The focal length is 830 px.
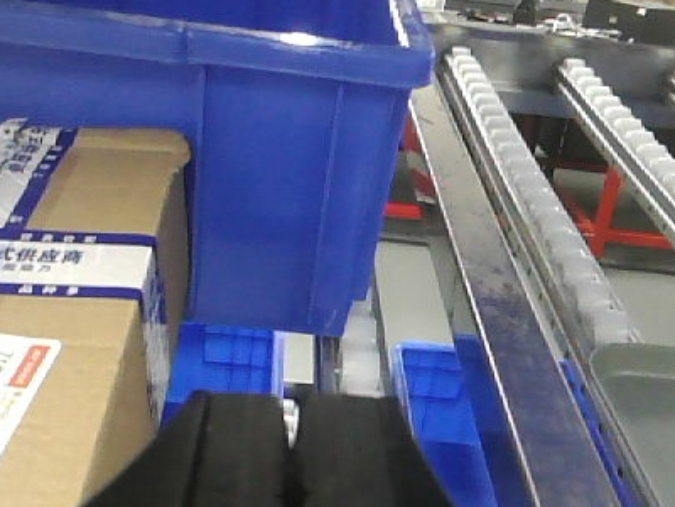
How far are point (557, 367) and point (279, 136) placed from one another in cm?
18.4

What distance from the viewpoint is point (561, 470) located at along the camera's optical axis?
1.199 ft

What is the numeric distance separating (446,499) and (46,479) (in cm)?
17.1

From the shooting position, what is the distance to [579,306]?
54.4 centimetres

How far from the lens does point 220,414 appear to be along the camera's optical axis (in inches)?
4.36

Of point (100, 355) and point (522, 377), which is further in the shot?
point (522, 377)

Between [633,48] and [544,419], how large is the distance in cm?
94.0

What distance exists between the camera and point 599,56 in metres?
1.208

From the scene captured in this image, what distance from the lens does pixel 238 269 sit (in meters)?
0.444

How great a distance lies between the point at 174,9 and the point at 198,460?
75.3cm

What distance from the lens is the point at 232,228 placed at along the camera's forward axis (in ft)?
1.407

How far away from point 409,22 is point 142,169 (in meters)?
0.159

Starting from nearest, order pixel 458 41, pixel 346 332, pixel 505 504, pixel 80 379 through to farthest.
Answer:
1. pixel 80 379
2. pixel 505 504
3. pixel 346 332
4. pixel 458 41

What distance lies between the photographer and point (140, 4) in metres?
0.791

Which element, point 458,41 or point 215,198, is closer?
point 215,198

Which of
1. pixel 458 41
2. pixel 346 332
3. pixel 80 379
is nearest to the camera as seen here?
pixel 80 379

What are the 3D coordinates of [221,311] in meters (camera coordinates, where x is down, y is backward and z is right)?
(0.032, -0.457, -0.064)

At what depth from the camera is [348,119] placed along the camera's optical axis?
39.0 centimetres

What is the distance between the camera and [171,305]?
0.384m

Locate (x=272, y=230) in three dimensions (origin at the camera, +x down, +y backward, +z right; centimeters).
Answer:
(-1.2, -43.1, -3.4)

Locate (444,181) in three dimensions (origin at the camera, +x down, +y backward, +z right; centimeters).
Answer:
(-5.7, -66.9, 8.4)

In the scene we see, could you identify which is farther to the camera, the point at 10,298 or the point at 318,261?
the point at 318,261

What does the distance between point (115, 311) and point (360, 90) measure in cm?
15.8
